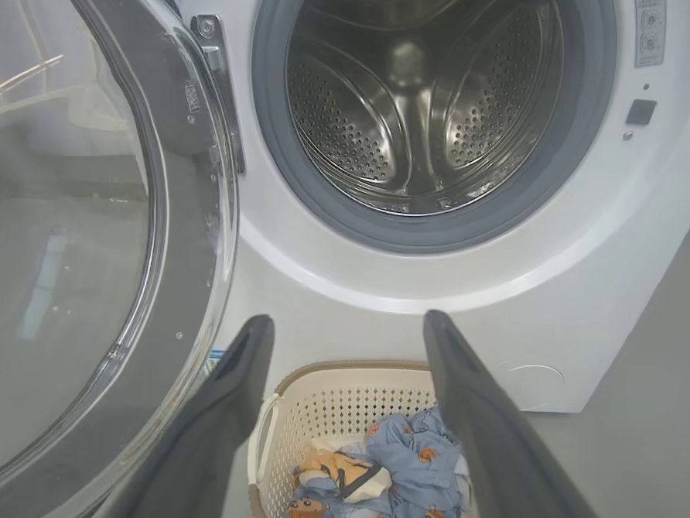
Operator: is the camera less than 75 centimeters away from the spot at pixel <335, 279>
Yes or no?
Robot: Yes
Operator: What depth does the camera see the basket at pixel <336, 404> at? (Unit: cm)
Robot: Close to 54.1 centimeters.
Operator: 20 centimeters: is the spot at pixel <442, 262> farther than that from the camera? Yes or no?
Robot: Yes
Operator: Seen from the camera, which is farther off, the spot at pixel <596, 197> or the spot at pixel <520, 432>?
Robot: The spot at pixel <596, 197> lies farther out.
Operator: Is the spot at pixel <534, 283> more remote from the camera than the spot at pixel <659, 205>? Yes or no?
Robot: Yes
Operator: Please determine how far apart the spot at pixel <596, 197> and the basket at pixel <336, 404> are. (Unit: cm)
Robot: Close to 40.9 centimeters.
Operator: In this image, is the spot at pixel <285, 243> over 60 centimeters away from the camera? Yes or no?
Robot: No
